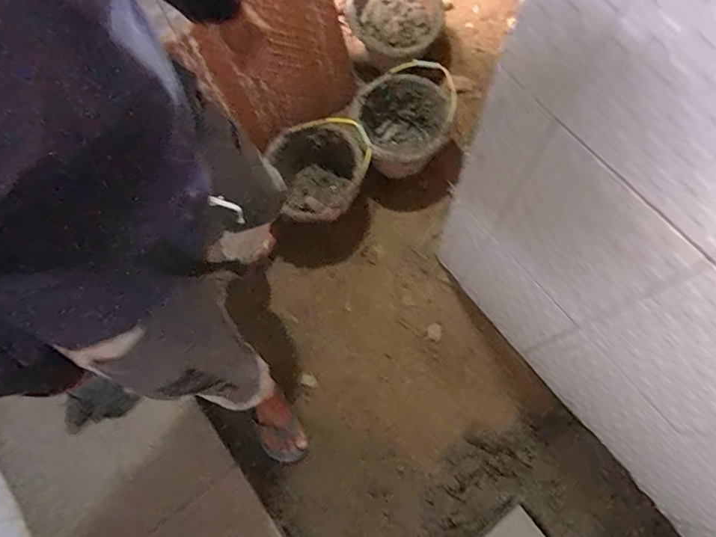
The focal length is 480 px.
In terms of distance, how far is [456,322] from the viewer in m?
1.392

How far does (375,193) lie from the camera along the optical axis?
4.989 ft

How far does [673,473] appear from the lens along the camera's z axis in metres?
1.024

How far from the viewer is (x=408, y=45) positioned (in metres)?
1.534

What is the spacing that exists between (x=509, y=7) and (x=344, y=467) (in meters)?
1.676

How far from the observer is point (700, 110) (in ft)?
1.500

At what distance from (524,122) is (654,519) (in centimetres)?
109.1

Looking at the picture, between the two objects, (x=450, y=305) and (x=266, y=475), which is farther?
(x=450, y=305)

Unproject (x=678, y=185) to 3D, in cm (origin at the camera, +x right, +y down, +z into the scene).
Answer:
(36.2, -9.4, 53.6)

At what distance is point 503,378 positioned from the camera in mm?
1332

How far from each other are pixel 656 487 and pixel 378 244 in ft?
3.150

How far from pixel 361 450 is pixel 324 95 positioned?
1049mm

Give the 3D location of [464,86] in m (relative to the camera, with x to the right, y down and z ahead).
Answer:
(0.377, -0.642, 1.679)

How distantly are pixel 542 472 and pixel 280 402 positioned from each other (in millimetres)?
721

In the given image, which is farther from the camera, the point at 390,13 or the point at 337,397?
the point at 390,13

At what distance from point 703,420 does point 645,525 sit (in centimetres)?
55.0

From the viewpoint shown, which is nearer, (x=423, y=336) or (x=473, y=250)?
(x=473, y=250)

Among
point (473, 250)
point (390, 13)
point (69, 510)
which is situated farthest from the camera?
point (390, 13)

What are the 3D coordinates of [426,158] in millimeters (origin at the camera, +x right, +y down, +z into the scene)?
(217, -349, 1519)

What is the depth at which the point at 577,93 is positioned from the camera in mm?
577

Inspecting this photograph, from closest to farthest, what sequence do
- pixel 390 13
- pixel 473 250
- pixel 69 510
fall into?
1. pixel 473 250
2. pixel 69 510
3. pixel 390 13

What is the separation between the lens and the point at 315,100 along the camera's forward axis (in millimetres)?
1452

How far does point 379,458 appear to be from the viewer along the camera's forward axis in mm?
1320
